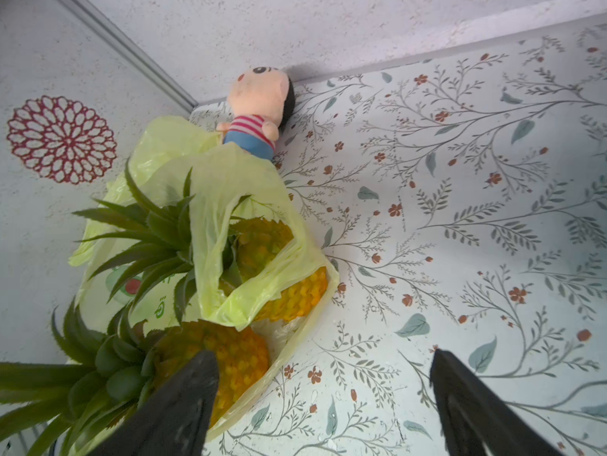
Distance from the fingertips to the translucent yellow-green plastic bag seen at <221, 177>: 148 mm.
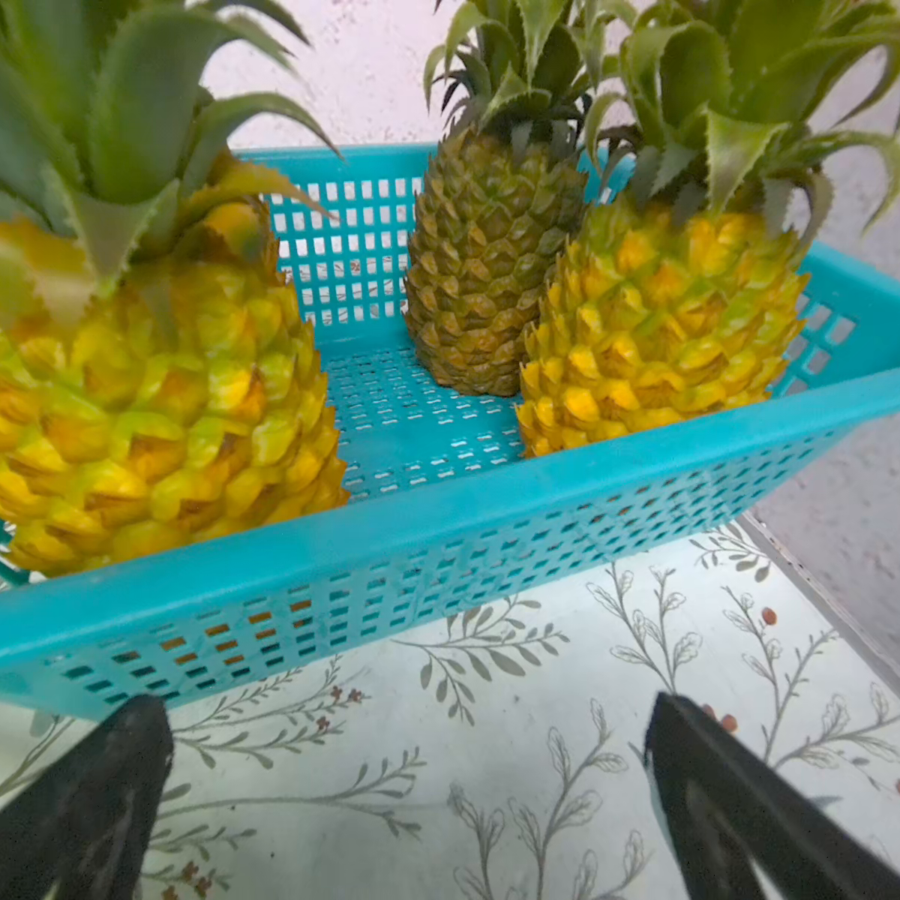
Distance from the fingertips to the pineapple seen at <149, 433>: 79 mm.
